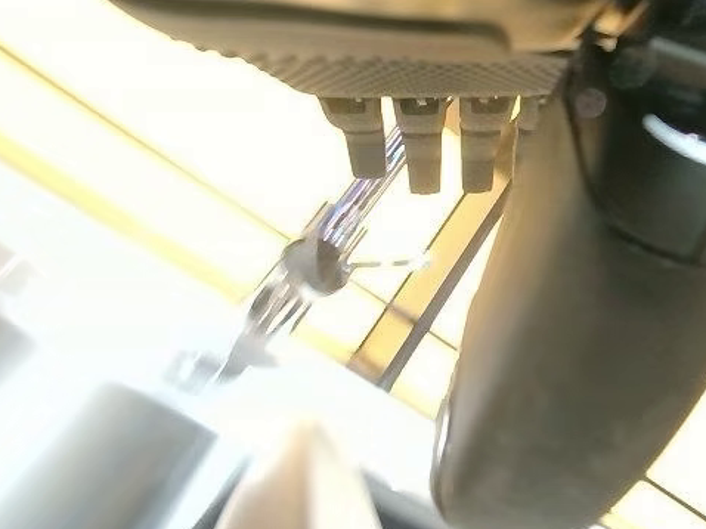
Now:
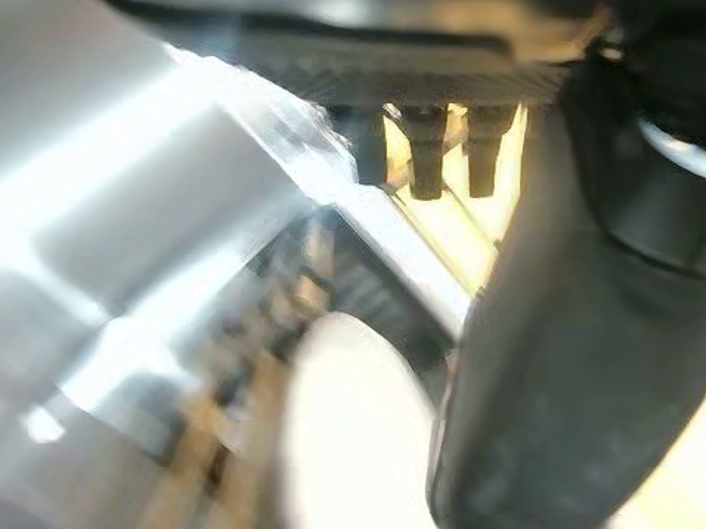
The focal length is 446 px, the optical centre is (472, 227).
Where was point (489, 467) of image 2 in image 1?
on the gripper
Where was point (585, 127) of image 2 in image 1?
on the gripper
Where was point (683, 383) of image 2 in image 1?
on the gripper
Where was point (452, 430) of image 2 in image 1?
on the gripper
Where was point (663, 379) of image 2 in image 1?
on the gripper
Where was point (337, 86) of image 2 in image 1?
on the gripper
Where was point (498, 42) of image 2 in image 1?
on the gripper
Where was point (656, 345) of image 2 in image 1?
on the gripper
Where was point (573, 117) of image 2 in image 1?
on the gripper
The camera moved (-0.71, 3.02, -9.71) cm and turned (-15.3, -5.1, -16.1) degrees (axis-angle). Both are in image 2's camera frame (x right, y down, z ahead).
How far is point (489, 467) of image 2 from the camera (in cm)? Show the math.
Match in image 1: it moves with the camera, so can't triangulate
Depth by eye: about 8.1 cm
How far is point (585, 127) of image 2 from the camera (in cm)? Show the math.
Match in image 1: it moves with the camera, so can't triangulate
Depth by eye: about 5.8 cm
